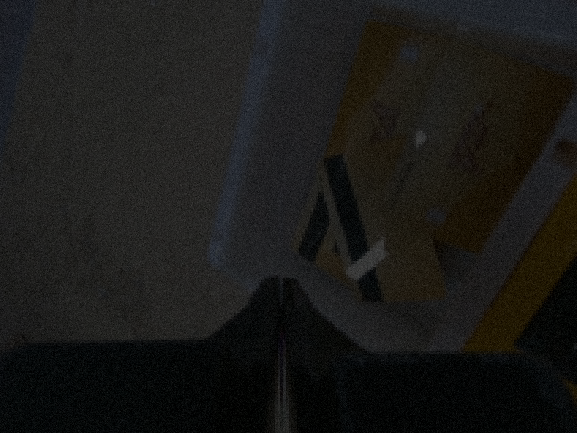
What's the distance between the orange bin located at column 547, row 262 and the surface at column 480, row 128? 0.077 m
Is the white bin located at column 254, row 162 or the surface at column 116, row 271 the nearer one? The white bin located at column 254, row 162
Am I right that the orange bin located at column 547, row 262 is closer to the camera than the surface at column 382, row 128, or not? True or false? True
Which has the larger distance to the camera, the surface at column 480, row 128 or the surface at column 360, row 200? The surface at column 360, row 200
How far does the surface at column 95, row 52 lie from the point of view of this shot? 0.343 m
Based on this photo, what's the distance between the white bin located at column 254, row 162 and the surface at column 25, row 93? 0.389 m
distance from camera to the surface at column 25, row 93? 0.428 m
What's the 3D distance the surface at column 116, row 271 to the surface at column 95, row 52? 0.209 m
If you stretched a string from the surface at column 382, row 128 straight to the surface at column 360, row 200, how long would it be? 0.039 m
